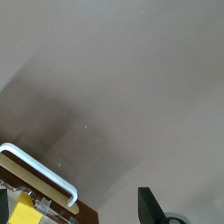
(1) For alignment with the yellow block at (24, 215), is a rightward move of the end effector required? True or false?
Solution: False
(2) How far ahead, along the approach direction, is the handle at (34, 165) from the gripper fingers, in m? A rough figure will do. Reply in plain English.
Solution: Measured along the approach axis, the fingertips are short of the handle at (34, 165) by 0.20 m.
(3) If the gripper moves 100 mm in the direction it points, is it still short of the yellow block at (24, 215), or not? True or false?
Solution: True
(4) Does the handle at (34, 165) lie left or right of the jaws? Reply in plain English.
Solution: The handle at (34, 165) is positioned to the gripper's left.
